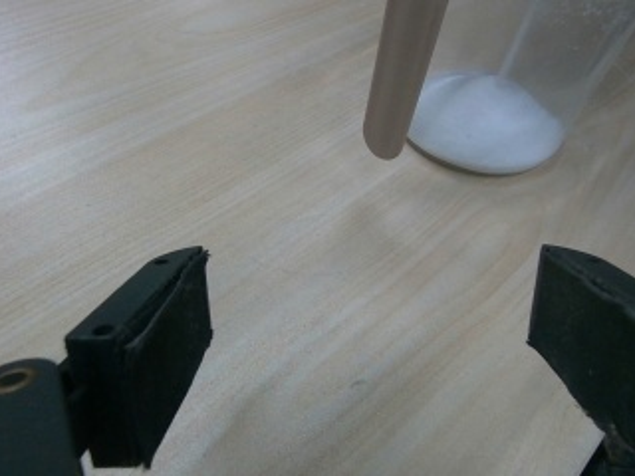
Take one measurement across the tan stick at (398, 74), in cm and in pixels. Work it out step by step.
Real size ≈ 1.5 cm
Opposite edges: (376, 68), (424, 82)
Apparent size = √((424 - 376)² + (82 - 68)²) = 50 px
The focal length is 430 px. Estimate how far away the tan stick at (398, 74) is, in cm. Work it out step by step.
Distance from the camera = focal length × real size / apparent size = 430 × 1.5 / 50 = 12.9 cm
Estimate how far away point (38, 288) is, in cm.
14.0
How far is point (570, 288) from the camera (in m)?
0.082
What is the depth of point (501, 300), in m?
0.150
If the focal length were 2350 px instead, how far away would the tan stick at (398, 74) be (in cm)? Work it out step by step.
Distance from the camera = focal length × real size / apparent size = 2350 × 1.5 / 50 = 70.5 cm
